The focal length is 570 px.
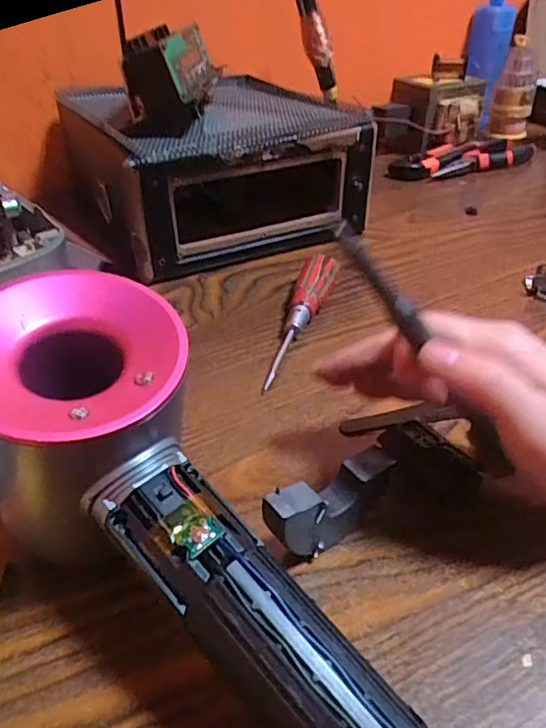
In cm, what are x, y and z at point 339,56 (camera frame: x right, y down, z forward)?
(14.4, -67.0, 123.5)

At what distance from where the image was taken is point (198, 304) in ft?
1.348

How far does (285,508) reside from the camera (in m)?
0.214

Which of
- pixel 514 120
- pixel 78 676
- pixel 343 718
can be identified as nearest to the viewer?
pixel 343 718

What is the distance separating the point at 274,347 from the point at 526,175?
17.00 inches

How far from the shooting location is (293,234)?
0.472 m

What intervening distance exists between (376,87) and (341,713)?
130.9cm

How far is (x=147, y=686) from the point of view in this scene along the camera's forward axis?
19.9 cm

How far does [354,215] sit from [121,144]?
20.4 centimetres

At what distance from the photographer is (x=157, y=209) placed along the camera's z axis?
40.3 centimetres

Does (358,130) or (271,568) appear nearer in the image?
(271,568)

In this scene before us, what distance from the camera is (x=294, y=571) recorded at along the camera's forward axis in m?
0.238

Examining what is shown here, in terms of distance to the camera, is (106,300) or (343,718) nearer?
(343,718)

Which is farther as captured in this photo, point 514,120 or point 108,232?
point 514,120

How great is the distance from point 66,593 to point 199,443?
0.320 feet

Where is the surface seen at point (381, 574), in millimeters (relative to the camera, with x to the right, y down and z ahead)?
(45, 87, 235)

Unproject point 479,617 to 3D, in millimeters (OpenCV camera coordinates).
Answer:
(80, 98, 220)

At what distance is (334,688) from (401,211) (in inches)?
19.08

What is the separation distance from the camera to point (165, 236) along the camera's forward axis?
418mm

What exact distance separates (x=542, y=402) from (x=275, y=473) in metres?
0.129

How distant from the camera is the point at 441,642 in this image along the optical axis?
0.212 metres

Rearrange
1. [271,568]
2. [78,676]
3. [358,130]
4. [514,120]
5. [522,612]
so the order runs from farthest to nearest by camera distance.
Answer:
[514,120] > [358,130] > [522,612] > [78,676] > [271,568]

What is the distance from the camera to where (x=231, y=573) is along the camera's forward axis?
16.8cm
